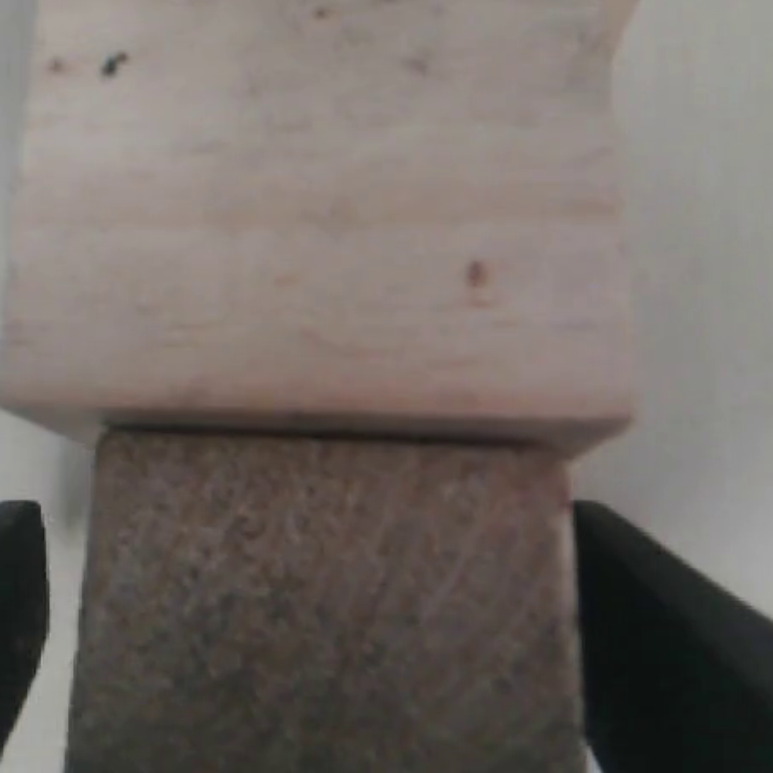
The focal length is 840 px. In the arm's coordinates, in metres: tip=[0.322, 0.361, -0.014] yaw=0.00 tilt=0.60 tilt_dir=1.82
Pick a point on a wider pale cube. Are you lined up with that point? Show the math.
Wider pale cube: at (318, 210)
Spot straight below the gripper: (309, 567)
Error right in the image ≈ 0.007 m
Error up in the image ≈ 0.033 m
Image right, in the arm's axes = (cos(yaw), sin(yaw)) = (cos(0.00), sin(0.00)) = (1.000, 0.000)
Image up, in the arm's axes = (-sin(yaw), cos(yaw)) = (0.000, 1.000)
Move = error right · image right + error up · image up = 0.007 · (1.000, 0.000) + 0.033 · (0.000, 1.000) = (0.007, 0.033) m
New position = tip + move = (0.322, 0.361) + (0.007, 0.033) = (0.329, 0.394) m
Length of the move = √(0.007² + 0.033²) = 0.034 m
Lined up (within 0.02 m)? 0.034 ≥ 0.02, so no
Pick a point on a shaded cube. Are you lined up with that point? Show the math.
Shaded cube: at (318, 620)
Spot straight below the gripper: (309, 567)
Error right in the image ≈ 0.007 m
Error up in the image ≈ -0.002 m
Image right, in the arm's axes = (cos(yaw), sin(yaw)) = (cos(0.00), sin(0.00)) = (1.000, 0.000)
Image up, in the arm's axes = (-sin(yaw), cos(yaw)) = (0.000, 1.000)
Move = error right · image right + error up · image up = 0.007 · (1.000, 0.000) + (-0.002) · (0.000, 1.000) = (0.007, -0.002) m
New position = tip + move = (0.322, 0.361) + (0.007, -0.002) = (0.329, 0.359) m
Length of the move = √(0.007² + (-0.002)²) = 0.007 m
Lined up (within 0.02 m)? 0.007 < 0.02, so yes
